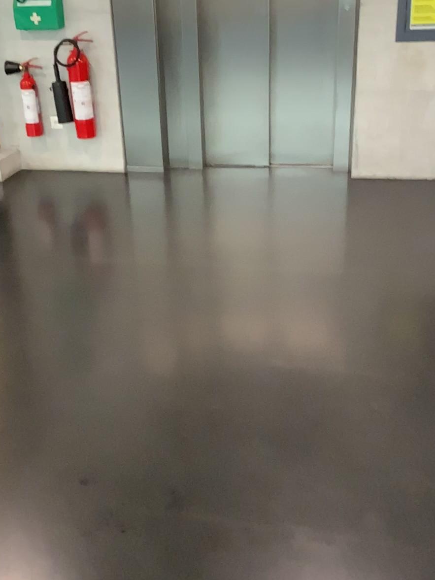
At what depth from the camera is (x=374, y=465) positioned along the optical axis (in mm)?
2433

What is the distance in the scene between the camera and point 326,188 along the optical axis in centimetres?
498

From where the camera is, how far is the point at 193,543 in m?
2.15

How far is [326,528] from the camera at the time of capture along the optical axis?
2190mm

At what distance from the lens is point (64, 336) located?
10.7 ft

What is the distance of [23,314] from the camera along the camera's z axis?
3.47 metres

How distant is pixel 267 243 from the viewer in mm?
4121

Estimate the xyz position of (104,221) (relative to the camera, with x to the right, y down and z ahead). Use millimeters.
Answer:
(-650, -393, 4512)

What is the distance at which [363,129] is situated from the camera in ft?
16.4

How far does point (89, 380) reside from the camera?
9.67 ft

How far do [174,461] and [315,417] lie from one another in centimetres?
52

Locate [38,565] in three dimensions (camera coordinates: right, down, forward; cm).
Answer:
(-48, 73, 209)

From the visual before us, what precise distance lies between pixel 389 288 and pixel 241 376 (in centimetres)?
99

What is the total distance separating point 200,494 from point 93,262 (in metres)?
1.89

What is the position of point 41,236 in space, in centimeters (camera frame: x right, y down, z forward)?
(-98, -30, 435)
